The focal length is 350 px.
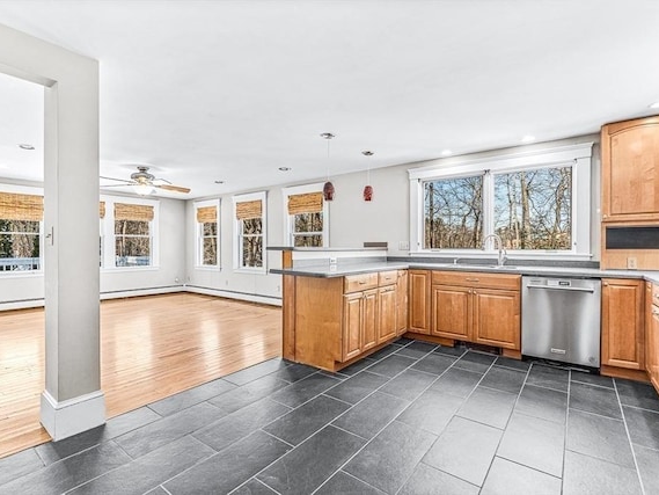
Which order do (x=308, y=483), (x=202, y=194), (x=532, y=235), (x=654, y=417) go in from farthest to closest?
(x=202, y=194) → (x=532, y=235) → (x=654, y=417) → (x=308, y=483)

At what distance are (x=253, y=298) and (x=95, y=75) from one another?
5.51 m

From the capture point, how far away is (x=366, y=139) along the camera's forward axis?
4.02 m

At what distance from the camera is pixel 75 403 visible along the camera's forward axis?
7.21 ft

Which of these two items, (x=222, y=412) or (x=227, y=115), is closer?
(x=222, y=412)

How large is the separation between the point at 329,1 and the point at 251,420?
2521 mm

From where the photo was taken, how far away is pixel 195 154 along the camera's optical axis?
4.74m

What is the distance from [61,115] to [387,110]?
2.43 meters

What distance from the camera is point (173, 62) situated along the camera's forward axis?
2353mm

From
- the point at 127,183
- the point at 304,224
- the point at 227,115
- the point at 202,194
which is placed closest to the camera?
the point at 227,115

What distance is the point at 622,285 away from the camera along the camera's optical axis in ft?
10.2

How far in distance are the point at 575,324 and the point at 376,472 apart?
2558 mm

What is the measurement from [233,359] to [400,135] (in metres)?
2.96

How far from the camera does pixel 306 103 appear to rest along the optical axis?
305cm

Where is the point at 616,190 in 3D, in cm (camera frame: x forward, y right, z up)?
(340, 277, 55)

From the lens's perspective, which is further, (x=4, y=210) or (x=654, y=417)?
(x=4, y=210)

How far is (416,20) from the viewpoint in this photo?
1.90 m

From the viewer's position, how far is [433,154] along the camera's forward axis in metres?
4.61

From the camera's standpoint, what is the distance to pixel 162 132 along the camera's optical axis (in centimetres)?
381

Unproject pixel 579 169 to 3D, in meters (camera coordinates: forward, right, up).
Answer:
(3.76, 2.67, 0.83)

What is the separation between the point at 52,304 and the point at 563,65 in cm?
365

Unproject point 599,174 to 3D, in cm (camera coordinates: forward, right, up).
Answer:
(366, 281, 76)

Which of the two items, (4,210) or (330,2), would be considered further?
(4,210)
